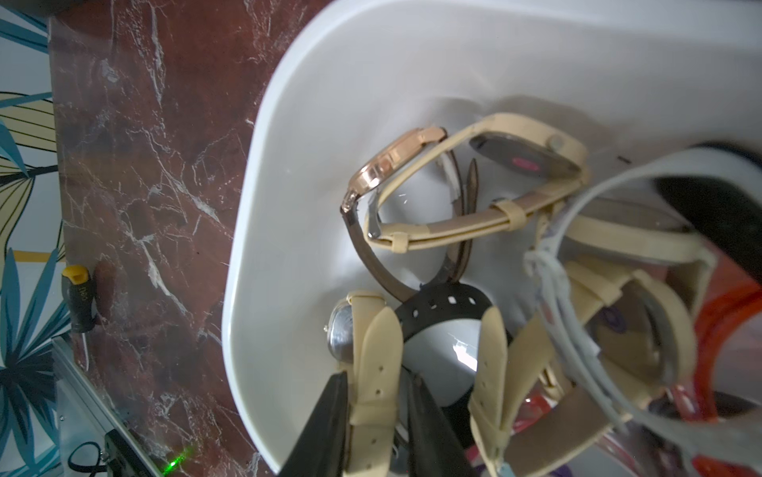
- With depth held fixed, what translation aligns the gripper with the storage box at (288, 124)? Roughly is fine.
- Approximately 1 in left and 3 in up.
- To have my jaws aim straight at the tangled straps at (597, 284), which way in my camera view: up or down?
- Move up in the image.
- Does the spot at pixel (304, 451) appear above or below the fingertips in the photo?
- In the photo, the spot at pixel (304, 451) is below the fingertips.
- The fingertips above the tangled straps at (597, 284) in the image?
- No.
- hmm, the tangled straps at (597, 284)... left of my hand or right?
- Right, I think.
